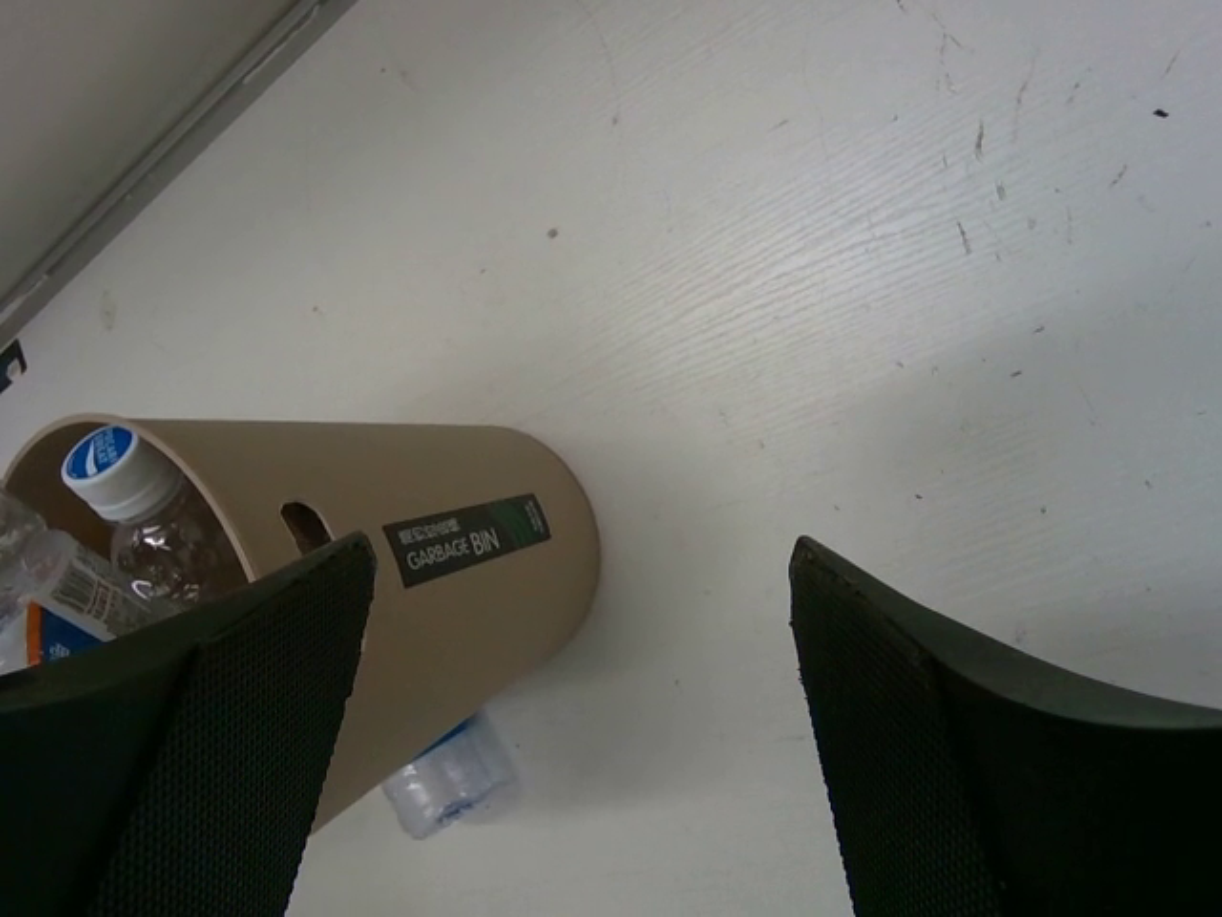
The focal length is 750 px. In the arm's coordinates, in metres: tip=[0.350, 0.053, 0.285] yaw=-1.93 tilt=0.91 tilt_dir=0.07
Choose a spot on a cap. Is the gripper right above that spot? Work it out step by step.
Cap: at (117, 472)
Where the gripper would land: (847, 465)
Gap right in the image ≈ -0.211 m
Gap up in the image ≈ 0.004 m
Image right, in the arm's axes = (cos(yaw), sin(yaw)) = (cos(-1.93), sin(-1.93)) = (-0.352, -0.936)
Image up, in the arm's axes = (-sin(yaw), cos(yaw)) = (0.936, -0.352)
Move = gap right × image right + gap up × image up = -0.211 × (-0.352, -0.936) + 0.004 × (0.936, -0.352) = (0.078, 0.196) m
Target = tip + move = (0.350, 0.053) + (0.078, 0.196) = (0.428, 0.249) m
Distance to move = √(0.078² + 0.196²) = 0.211 m
Lined up (within 0.02 m)? 0.211 ≥ 0.02, so no
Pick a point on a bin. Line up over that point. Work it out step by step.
Bin: at (478, 520)
Where the gripper would land: (847, 465)
Gap right in the image ≈ -0.147 m
Gap up in the image ≈ -0.025 m
Image right, in the arm's axes = (cos(yaw), sin(yaw)) = (cos(-1.93), sin(-1.93)) = (-0.352, -0.936)
Image up, in the arm's axes = (-sin(yaw), cos(yaw)) = (0.936, -0.352)
Move = gap right × image right + gap up × image up = -0.147 × (-0.352, -0.936) + (-0.025) × (0.936, -0.352) = (0.028, 0.146) m
Target = tip + move = (0.350, 0.053) + (0.028, 0.146) = (0.378, 0.199) m
Distance to move = √(0.028² + 0.146²) = 0.149 m
Lined up before the move (within 0.02 m)? 0.149 ≥ 0.02, so no
